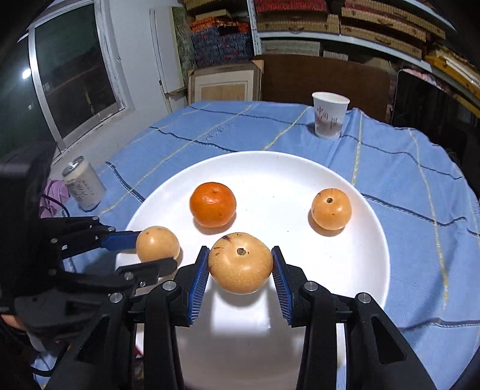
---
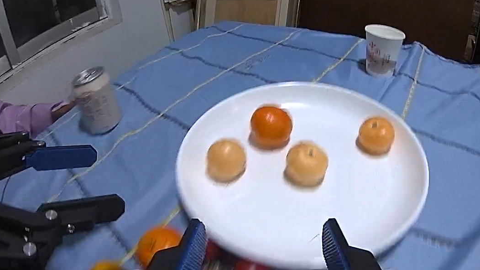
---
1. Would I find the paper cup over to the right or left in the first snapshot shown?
right
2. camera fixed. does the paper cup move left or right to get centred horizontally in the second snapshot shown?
left
